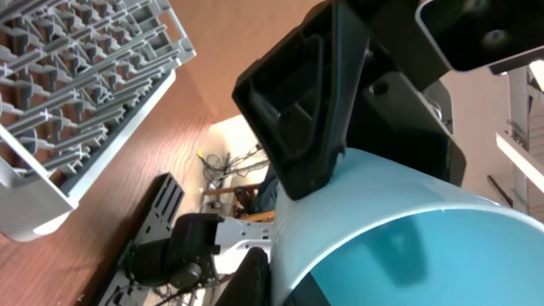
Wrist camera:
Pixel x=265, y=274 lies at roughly 8 cm from the camera.
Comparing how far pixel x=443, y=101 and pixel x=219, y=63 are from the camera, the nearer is pixel x=443, y=101.
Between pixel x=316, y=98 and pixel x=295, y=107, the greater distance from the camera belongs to pixel x=295, y=107.
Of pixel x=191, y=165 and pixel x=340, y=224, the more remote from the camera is pixel x=191, y=165.
